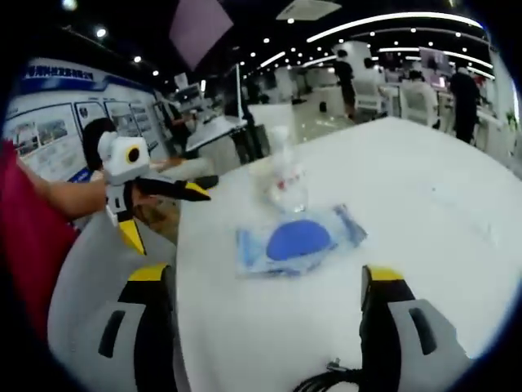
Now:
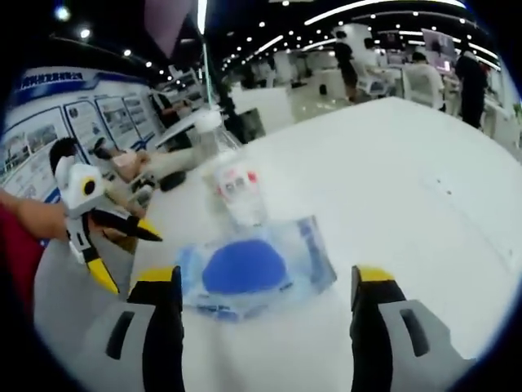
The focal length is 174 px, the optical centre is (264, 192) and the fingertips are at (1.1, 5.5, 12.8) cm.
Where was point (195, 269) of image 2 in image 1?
[258, 245]
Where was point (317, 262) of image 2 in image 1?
[352, 229]
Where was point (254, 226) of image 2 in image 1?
[299, 211]
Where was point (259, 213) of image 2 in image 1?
[304, 202]
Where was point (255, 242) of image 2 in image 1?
[303, 221]
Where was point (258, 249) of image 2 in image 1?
[307, 226]
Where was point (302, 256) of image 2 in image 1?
[340, 227]
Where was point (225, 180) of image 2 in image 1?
[289, 174]
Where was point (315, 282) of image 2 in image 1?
[352, 240]
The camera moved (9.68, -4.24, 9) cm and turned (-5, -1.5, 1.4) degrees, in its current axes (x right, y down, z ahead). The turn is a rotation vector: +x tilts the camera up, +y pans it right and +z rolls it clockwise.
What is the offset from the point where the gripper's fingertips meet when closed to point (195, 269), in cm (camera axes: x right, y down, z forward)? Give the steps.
Match in image 1: (258, 245)
Lens distortion: too large to triangulate
Depth ~ 21.7 cm
Right of the camera ~ -9.9 cm
Down from the camera ~ 11.1 cm
Offset = (right, down, depth) - fingertips = (-9.9, 11.1, 21.7) - (1.1, 5.5, 12.8) = (-11.0, 5.6, 8.9) cm
Between the fingers? no
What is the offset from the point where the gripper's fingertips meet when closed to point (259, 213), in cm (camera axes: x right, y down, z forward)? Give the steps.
Match in image 1: (304, 202)
Lens distortion: small
With the camera's turn undone = (304, 202) rotated by (5, 1.5, -1.4) degrees = (309, 186)
Parallax in x = 309 - 259 = 50 px
Pixels from centre = 309 - 264 = 45 px
Depth = (focal length * move right - pixels from centre * move ahead) / parallax = (174 * 9.68 - 45 * 9) / 50 = (1684.32 - 405) / 50 = 1279.32 / 50 = 25.6 cm
Right of the camera = (x - centre x) * depth / focal length = (259 - 264) * 25.6 / 174 = -0.7 cm
Down from the camera = (y - centre y) * depth / focal length = (213 - 192) * 25.6 / 174 = 3.1 cm
Offset = (right, down, depth) - fingertips = (-0.7, 3.1, 25.6) - (1.1, 5.5, 12.8) = (-1.8, -2.4, 12.8) cm
Between the fingers? no
